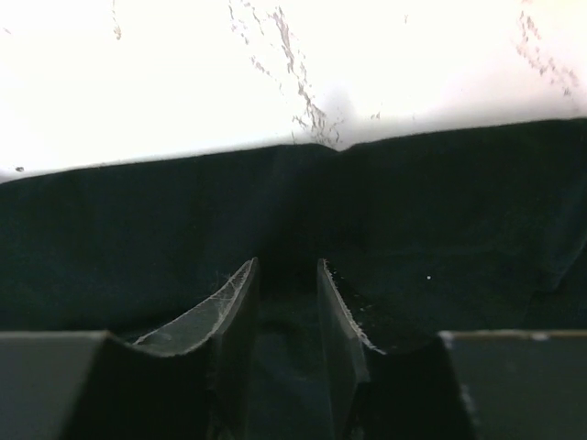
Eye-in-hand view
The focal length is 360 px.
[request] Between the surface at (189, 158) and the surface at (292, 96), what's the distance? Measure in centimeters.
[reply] 5.5
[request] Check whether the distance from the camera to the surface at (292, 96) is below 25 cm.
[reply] yep
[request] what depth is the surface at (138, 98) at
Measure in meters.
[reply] 0.165
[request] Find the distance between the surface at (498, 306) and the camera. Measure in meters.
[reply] 0.163
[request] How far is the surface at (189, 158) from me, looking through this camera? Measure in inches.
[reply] 6.5
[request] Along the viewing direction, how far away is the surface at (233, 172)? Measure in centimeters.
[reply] 16.0
